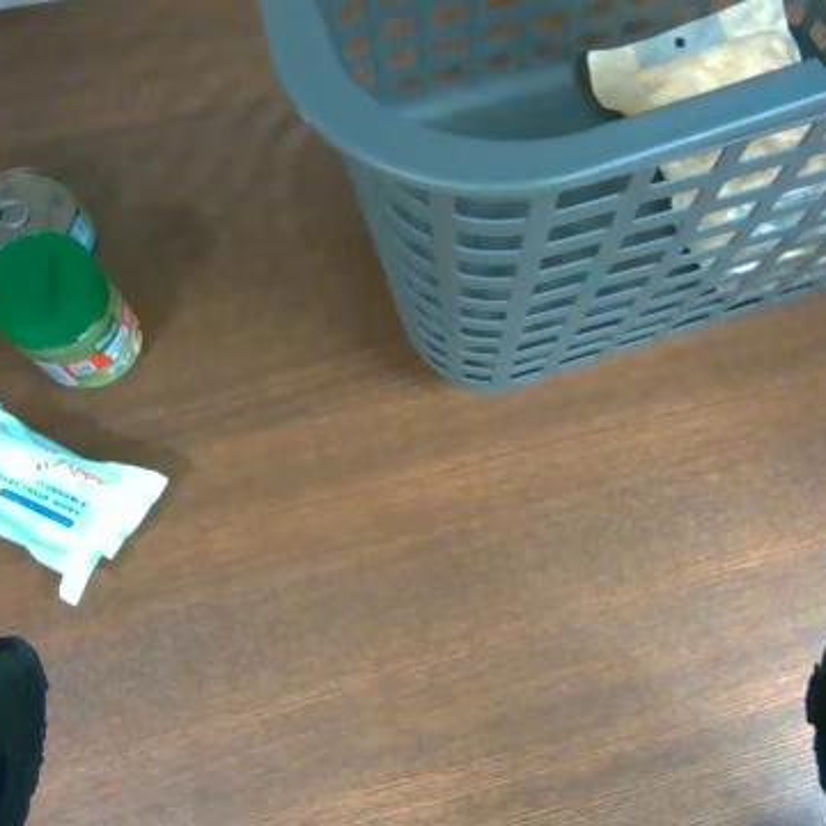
Operator: how much do we shift the wrist sideways to center the fingers on the container at column 51, row 301
In centimetres, please. Number only. Positive means left.
Robot: +22.6
Operator: Estimate how much forward motion is left before the fingertips come level with the container at column 51, row 301. In centimetres, please. Number only.
Robot: 32.8
